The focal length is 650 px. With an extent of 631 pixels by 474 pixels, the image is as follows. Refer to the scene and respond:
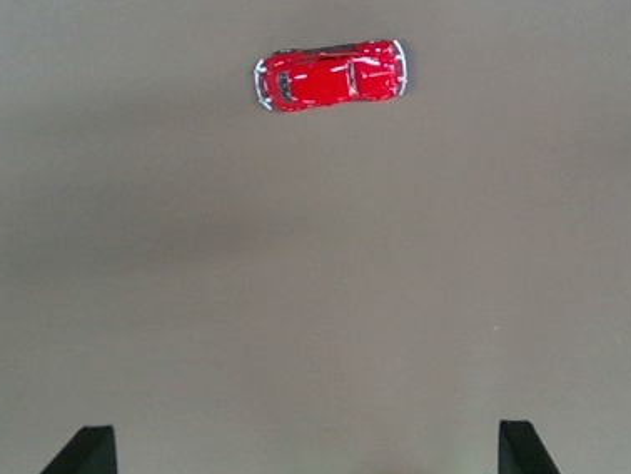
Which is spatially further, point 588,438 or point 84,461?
point 588,438

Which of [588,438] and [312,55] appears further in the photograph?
[588,438]

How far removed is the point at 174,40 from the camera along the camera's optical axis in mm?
501

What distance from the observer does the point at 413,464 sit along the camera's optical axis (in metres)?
0.675

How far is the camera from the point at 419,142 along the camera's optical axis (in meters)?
0.528

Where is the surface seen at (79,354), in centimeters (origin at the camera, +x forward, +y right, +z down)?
(62.8, -22.1, 10.9)

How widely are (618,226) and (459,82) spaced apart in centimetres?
19.4

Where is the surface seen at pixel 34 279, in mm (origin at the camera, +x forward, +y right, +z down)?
(595, -250, 37)

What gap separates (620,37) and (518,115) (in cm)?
9.8

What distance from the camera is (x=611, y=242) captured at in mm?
559

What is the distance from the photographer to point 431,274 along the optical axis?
22.84 inches

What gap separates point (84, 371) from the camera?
636mm

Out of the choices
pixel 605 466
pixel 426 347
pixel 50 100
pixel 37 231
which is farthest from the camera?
pixel 605 466

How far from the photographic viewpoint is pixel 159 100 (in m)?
0.522

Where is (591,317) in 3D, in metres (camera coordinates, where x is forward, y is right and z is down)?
(0.592, 0.257, 0.075)

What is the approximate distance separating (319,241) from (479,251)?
14.2 cm

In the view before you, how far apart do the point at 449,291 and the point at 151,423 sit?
32.2cm

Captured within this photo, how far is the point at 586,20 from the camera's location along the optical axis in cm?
48.0

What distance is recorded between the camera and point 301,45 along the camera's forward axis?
499mm

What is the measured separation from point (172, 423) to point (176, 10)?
0.396 m

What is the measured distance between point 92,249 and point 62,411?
0.603 feet

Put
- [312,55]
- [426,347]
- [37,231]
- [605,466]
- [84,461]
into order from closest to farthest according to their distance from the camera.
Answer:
[84,461] < [312,55] < [37,231] < [426,347] < [605,466]

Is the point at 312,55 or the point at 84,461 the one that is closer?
the point at 84,461
